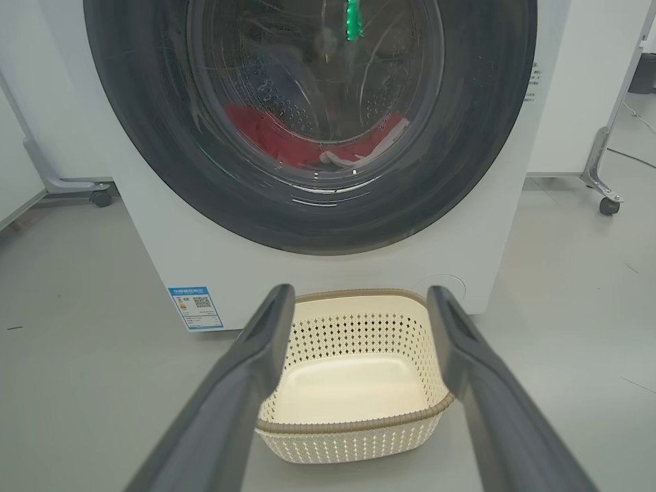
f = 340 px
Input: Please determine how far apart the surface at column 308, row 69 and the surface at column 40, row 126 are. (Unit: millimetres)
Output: 1057 mm.
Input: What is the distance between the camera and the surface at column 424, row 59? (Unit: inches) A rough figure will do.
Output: 16 in.
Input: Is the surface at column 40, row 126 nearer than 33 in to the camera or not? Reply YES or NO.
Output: NO.
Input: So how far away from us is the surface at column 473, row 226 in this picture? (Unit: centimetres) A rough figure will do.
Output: 51 cm.
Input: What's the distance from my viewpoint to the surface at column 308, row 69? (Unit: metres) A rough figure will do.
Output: 0.46 m.
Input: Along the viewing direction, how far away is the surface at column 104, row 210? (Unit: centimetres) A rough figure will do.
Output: 117 cm.
